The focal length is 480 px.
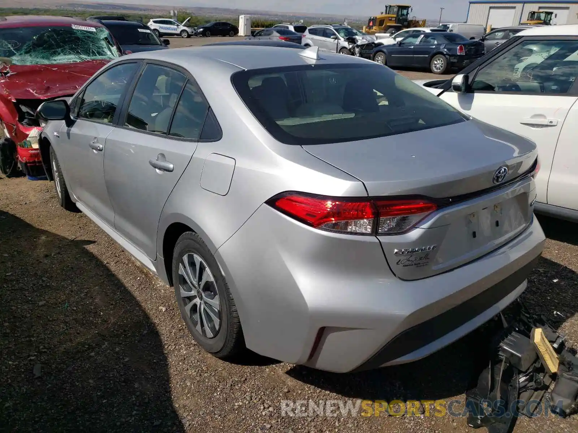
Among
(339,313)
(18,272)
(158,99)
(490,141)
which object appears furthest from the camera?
(18,272)

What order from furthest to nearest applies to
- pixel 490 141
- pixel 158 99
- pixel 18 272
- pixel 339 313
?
pixel 18 272 → pixel 158 99 → pixel 490 141 → pixel 339 313

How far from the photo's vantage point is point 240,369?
2682 millimetres

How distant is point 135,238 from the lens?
3209 mm

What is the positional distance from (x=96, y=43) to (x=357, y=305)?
274 inches

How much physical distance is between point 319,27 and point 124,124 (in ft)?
78.8

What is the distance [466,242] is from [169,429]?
1627 mm

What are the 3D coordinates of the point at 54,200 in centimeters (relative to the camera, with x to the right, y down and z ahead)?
(-256, -18, 523)

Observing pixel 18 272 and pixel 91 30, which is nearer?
pixel 18 272

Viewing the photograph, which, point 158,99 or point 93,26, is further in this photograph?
point 93,26

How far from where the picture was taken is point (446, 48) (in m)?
17.1

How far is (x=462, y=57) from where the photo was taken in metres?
17.0

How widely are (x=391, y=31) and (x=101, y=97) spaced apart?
3236 centimetres

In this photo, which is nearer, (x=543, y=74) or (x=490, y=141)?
(x=490, y=141)

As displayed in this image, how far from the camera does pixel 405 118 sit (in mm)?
2635

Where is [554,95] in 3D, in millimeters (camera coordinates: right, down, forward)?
(2165, -986, 3908)

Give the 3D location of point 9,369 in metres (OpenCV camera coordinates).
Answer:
(-1.53, 0.84, 2.63)

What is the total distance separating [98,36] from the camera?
744cm

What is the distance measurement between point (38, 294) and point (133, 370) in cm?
120

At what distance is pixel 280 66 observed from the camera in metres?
2.78

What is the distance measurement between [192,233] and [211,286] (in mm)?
300

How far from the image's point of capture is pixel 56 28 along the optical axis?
7.04 meters

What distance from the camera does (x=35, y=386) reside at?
8.26 feet
